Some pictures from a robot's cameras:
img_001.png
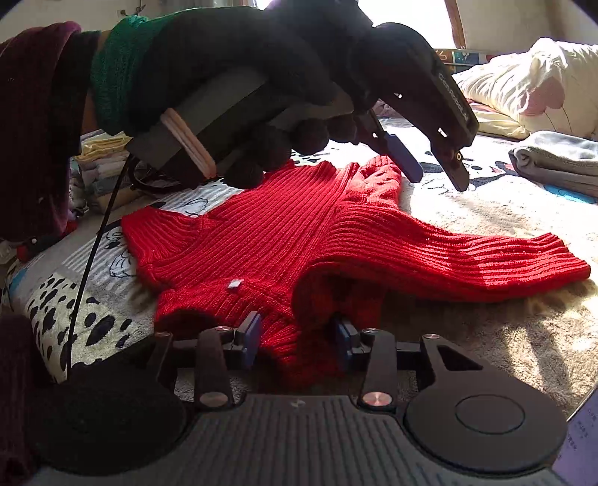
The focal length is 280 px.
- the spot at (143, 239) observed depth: 12.7 inches.
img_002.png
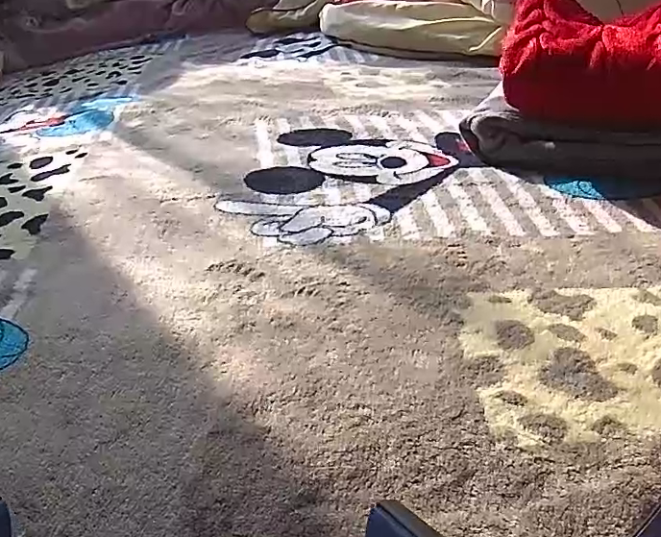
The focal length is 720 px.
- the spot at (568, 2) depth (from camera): 24.6 inches.
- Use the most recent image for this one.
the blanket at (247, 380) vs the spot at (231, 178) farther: The spot at (231, 178).
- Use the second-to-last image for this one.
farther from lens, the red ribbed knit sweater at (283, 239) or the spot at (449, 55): The spot at (449, 55).
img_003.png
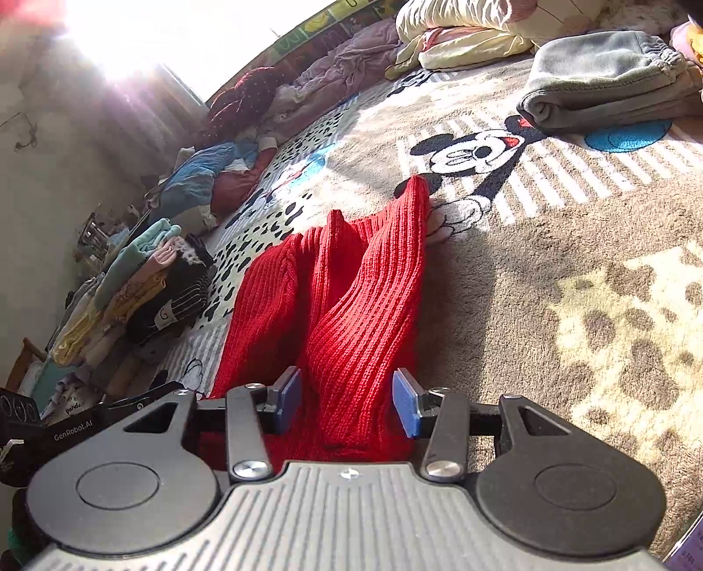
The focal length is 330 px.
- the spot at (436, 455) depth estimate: 2.4 inches.
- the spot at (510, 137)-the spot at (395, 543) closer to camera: The spot at (395, 543).
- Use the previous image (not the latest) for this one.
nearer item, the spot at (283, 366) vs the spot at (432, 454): The spot at (432, 454).
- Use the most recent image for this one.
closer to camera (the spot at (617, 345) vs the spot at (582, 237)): The spot at (617, 345).
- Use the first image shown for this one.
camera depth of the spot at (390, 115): 45.2 inches.
